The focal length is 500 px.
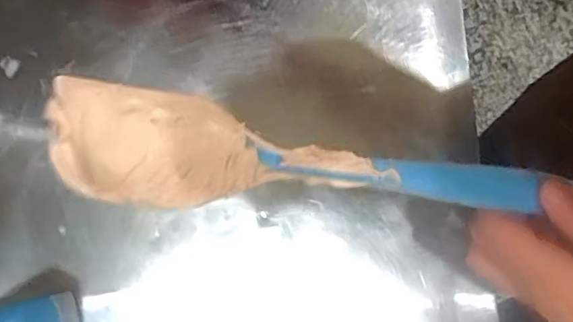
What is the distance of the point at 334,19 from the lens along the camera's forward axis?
1.624 feet

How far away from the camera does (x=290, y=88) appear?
1.582ft

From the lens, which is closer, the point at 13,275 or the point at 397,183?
the point at 397,183

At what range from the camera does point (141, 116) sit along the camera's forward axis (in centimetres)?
22.1

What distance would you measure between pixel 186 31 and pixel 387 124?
0.709 ft

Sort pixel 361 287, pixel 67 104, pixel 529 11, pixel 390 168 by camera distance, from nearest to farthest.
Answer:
pixel 67 104 → pixel 390 168 → pixel 361 287 → pixel 529 11

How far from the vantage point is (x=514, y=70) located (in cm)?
132.4

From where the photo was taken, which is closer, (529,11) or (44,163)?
(44,163)

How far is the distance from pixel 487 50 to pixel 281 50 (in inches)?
40.61

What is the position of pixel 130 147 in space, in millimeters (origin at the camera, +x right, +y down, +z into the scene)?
(-68, -6, 218)

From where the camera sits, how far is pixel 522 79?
4.313 ft

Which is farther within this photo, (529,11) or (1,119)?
(529,11)

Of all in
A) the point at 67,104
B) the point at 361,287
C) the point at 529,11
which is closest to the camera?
the point at 67,104

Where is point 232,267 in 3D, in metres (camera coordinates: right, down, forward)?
(-0.050, 0.099, 0.464)

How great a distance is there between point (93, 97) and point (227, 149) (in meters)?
0.06

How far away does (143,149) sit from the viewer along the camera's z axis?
220 mm

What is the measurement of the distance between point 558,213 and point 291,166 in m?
0.14

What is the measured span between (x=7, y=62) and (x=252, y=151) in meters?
0.37

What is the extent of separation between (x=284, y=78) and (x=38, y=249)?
28.5cm

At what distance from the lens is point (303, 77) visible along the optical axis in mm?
484

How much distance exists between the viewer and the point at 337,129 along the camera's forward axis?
0.47 meters

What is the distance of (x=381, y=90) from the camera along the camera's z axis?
18.89 inches

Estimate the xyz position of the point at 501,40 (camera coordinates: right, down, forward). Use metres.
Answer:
(0.582, -0.325, 1.346)
